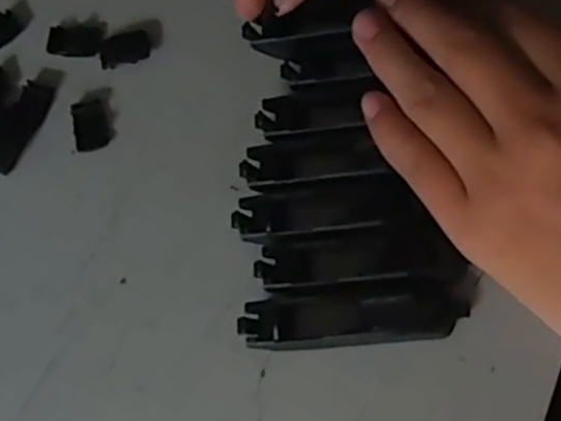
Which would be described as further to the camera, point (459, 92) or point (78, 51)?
point (78, 51)

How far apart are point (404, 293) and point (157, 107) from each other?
0.12 m

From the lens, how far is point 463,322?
241 mm

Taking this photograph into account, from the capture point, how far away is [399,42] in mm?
237

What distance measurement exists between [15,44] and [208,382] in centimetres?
15.6

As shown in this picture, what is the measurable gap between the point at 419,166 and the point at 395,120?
0.02 meters

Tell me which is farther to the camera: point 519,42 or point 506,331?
point 506,331

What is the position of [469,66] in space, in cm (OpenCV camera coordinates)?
(5.8, -4.4, 21.6)

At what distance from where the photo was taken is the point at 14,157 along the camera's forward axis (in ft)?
0.92

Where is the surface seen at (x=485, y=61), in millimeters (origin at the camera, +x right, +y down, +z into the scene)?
(62, -45, 213)

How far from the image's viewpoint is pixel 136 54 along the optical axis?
282 millimetres

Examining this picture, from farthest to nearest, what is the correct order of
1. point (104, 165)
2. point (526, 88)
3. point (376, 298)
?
point (104, 165) → point (376, 298) → point (526, 88)

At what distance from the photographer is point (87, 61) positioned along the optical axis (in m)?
0.28

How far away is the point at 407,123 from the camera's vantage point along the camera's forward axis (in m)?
0.23

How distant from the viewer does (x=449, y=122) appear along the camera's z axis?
8.48 inches

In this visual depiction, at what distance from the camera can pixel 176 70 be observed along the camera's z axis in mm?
282

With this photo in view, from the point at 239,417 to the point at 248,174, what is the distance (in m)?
0.08

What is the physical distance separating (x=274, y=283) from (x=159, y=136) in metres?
0.08

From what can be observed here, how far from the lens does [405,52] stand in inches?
9.15

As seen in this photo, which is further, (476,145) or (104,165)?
(104,165)

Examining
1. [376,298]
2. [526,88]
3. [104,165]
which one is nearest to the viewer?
[526,88]

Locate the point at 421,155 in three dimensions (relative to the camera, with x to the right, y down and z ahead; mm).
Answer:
(45, -18, 223)
